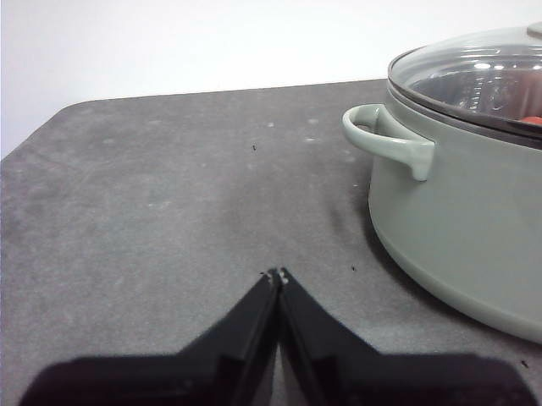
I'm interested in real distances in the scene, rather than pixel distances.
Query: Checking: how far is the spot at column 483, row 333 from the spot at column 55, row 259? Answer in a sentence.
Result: Taking depth into account, the spot at column 483, row 333 and the spot at column 55, row 259 are 34.1 centimetres apart.
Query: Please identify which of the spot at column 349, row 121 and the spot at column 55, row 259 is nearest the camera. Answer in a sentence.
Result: Comparing the spot at column 349, row 121 and the spot at column 55, row 259, the smaller distance from the camera belongs to the spot at column 349, row 121.
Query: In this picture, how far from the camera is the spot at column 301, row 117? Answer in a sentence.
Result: The estimated depth of the spot at column 301, row 117 from the camera is 60.7 centimetres.
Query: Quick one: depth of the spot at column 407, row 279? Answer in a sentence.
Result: From the viewpoint of this photo, the spot at column 407, row 279 is 29.6 centimetres away.
